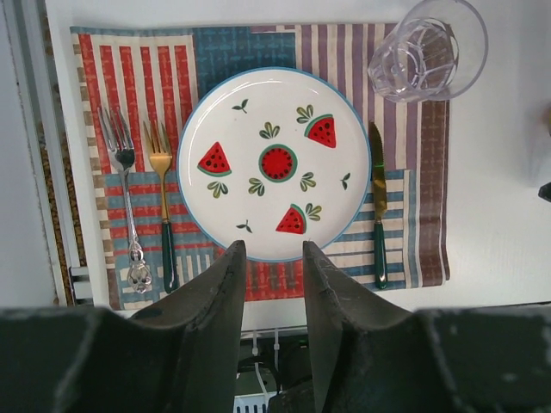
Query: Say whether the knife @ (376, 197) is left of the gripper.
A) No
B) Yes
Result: A
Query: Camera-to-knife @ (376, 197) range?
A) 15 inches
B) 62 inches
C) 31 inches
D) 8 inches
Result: A
